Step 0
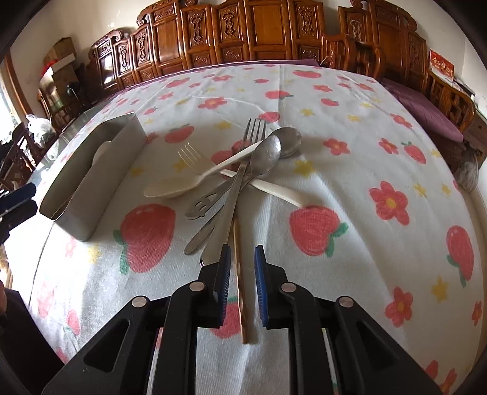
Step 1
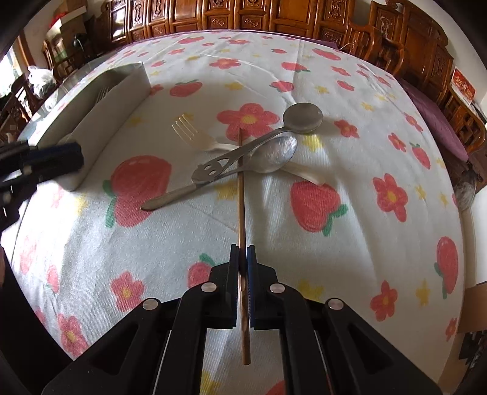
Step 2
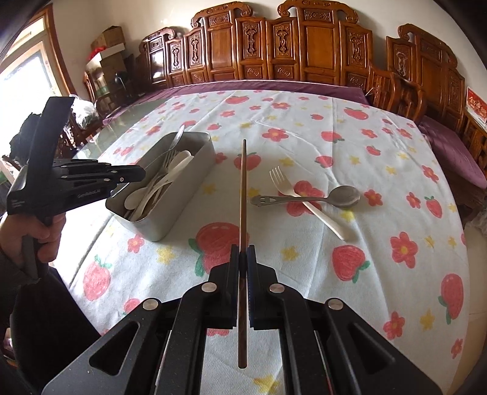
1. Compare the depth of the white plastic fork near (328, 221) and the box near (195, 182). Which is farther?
The box
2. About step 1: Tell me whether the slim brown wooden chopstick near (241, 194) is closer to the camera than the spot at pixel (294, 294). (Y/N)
N
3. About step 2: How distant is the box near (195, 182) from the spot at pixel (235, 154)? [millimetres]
About 106 mm
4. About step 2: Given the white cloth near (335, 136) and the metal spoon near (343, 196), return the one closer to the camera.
The metal spoon
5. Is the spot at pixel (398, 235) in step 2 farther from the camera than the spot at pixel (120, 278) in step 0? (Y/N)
Y
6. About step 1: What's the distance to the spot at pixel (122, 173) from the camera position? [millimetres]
About 165 mm
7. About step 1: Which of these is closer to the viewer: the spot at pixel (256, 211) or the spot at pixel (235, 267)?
The spot at pixel (235, 267)
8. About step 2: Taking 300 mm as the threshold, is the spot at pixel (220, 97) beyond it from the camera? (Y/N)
Y
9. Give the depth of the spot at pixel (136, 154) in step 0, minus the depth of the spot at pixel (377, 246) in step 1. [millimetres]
116 mm
